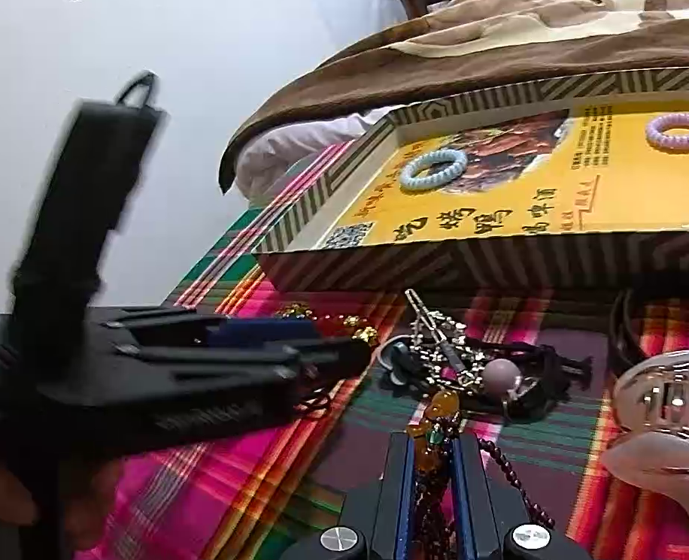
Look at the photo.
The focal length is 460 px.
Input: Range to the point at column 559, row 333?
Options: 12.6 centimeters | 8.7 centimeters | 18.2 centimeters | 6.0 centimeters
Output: 18.2 centimeters
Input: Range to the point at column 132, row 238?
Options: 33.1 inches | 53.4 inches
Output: 53.4 inches
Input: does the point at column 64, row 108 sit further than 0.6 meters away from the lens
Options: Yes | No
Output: Yes
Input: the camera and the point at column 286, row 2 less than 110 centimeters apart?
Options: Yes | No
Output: No
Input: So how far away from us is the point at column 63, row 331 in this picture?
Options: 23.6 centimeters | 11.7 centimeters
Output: 11.7 centimeters
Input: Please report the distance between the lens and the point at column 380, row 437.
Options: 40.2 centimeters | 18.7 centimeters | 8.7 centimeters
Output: 18.7 centimeters
